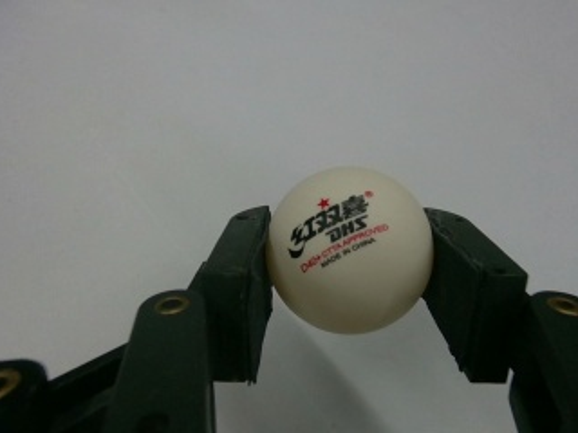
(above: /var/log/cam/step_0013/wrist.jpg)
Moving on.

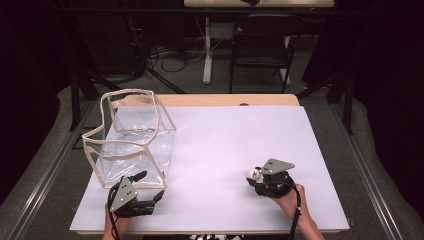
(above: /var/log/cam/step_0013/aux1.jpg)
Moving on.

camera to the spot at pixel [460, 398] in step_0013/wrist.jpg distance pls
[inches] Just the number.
5.3
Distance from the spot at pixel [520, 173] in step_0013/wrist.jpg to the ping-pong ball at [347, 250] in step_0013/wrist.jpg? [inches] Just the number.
6.5
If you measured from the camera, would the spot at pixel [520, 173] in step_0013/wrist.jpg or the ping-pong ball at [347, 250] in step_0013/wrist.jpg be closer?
ping-pong ball at [347, 250] in step_0013/wrist.jpg
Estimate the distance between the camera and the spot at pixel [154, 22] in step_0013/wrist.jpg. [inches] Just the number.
9.2
